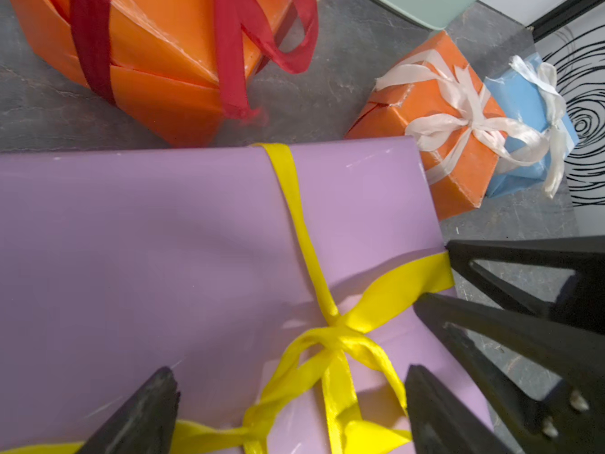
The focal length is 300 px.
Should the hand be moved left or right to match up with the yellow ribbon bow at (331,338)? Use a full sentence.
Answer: Horizontally, the yellow ribbon bow at (331,338) is offset from the gripper to the right.
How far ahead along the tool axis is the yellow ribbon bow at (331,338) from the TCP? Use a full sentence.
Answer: The axial distance from the jaws to the yellow ribbon bow at (331,338) is 0.023 meters.
